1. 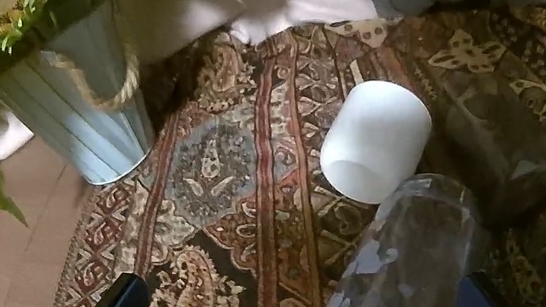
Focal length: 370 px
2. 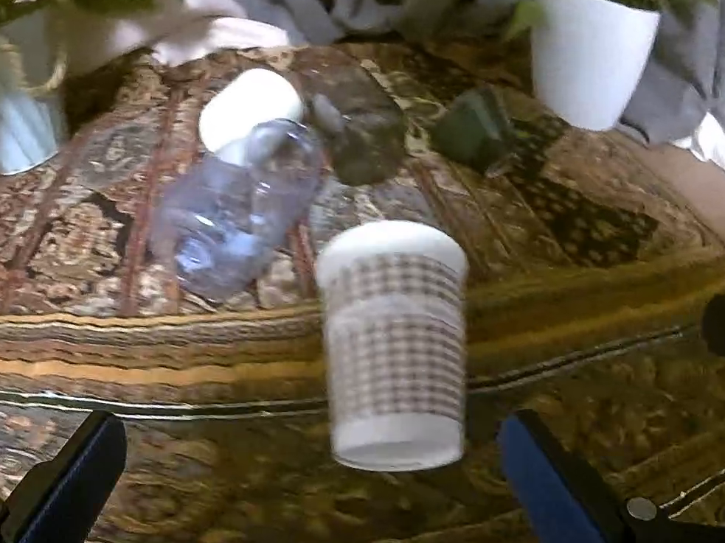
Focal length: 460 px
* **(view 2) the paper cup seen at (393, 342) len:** 10.6 cm
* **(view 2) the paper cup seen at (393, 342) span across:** 6.0 cm
